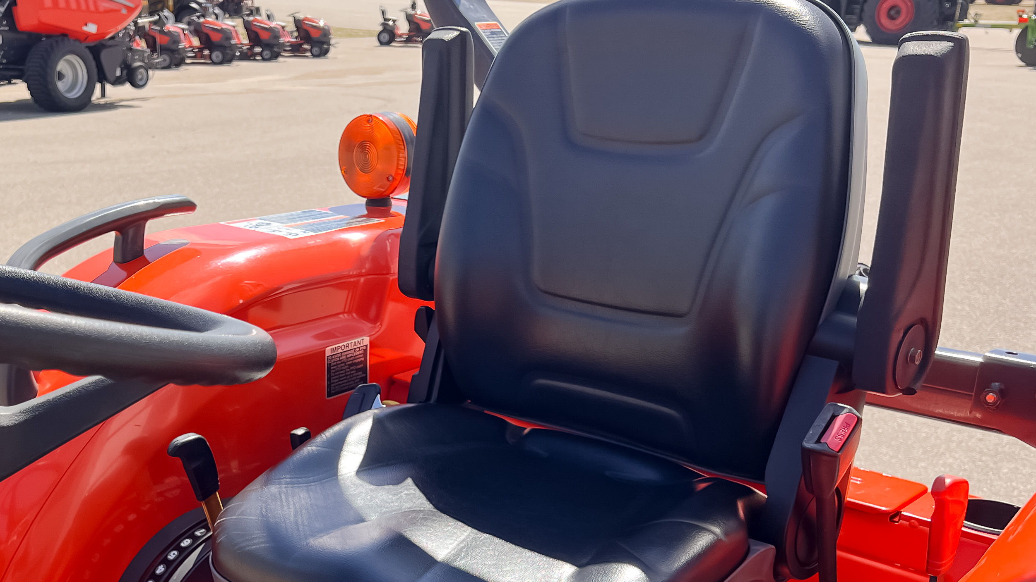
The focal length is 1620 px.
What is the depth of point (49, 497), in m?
1.53
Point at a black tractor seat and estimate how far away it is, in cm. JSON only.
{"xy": [594, 344], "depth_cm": 156.2}
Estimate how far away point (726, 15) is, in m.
1.47
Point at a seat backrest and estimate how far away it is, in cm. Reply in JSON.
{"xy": [652, 218], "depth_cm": 151.1}
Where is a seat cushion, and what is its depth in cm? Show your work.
Position in the image: (486, 549)
Edges: (220, 529), (736, 564)
Span in the image = sqrt((736 - 220)**2 + (564 - 529)**2) = 517 px
Physical span ~ 43.0 cm
Distance = focal length * physical span / span in the image = 1620 * 43.0 / 517 = 134.7 cm
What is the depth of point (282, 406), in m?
1.76
